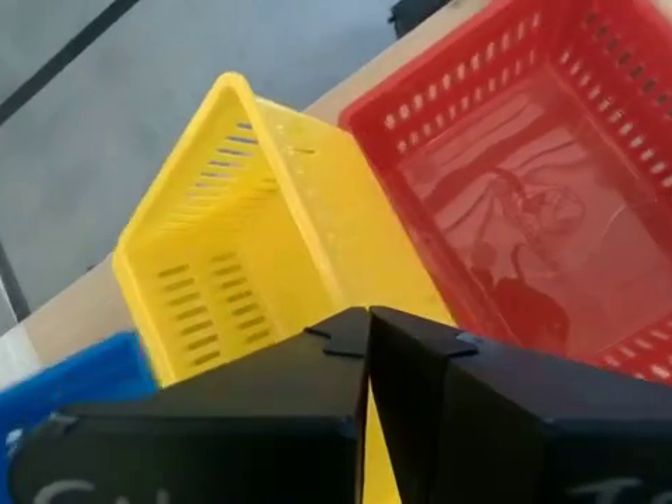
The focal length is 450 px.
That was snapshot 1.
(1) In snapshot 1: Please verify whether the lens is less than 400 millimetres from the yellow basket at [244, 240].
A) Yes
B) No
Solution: A
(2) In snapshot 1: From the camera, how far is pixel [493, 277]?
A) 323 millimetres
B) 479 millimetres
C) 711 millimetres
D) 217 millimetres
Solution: D
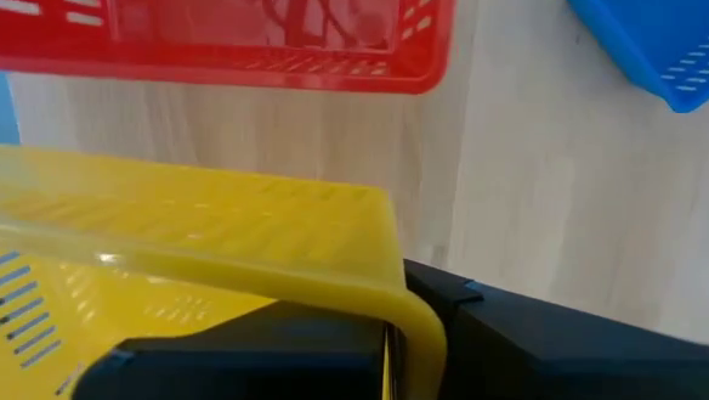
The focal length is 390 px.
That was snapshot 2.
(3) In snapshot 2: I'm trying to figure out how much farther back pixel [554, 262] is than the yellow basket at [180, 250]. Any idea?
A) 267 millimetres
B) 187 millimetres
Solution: A
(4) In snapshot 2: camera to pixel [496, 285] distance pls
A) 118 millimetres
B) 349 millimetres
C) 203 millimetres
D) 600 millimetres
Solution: B
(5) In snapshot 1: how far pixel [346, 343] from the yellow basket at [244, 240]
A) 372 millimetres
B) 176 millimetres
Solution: B
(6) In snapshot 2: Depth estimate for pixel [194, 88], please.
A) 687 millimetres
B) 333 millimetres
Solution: B
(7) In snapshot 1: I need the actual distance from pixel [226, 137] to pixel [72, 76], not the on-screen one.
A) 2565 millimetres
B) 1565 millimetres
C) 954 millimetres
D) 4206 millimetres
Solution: B
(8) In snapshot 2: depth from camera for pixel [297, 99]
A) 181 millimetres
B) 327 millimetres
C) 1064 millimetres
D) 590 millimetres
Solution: B
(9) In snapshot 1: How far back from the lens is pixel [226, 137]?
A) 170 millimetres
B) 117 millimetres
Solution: A
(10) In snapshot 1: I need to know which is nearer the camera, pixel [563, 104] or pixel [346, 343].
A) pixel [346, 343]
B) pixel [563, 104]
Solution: A
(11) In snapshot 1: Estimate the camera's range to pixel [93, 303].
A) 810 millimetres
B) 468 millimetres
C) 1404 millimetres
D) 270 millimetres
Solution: D
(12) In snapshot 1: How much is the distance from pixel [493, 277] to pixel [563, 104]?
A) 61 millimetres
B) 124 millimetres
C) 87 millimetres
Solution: C
